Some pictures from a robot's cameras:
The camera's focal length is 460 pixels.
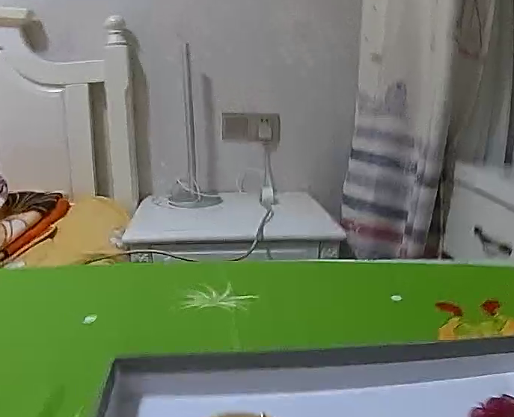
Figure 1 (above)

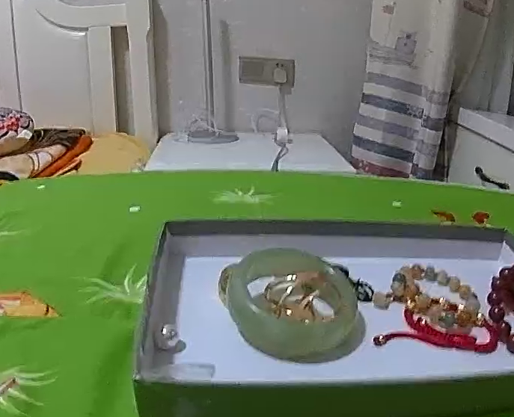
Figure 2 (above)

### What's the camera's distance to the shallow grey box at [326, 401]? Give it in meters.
0.190

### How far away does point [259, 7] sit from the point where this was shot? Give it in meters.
1.383

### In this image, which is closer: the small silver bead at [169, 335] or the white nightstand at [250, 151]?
small silver bead

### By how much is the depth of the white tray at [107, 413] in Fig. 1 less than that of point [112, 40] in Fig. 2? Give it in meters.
1.127

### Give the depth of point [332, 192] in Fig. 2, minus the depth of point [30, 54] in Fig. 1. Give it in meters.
-0.731

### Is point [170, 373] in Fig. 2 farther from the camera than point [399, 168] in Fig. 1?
no

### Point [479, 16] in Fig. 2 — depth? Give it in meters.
0.897

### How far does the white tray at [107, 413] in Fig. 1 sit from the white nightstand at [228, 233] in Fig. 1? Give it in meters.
0.860

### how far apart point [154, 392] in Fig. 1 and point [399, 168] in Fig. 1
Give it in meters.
0.973

